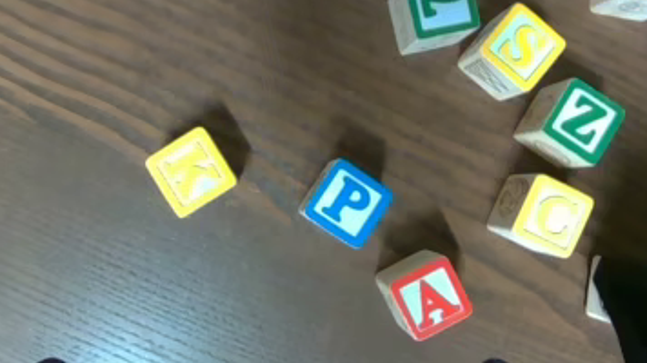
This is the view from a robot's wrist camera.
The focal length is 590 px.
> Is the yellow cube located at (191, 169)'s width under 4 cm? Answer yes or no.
Yes.
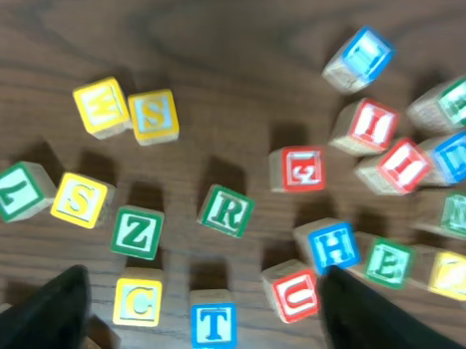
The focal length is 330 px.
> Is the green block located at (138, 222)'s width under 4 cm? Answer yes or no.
Yes.
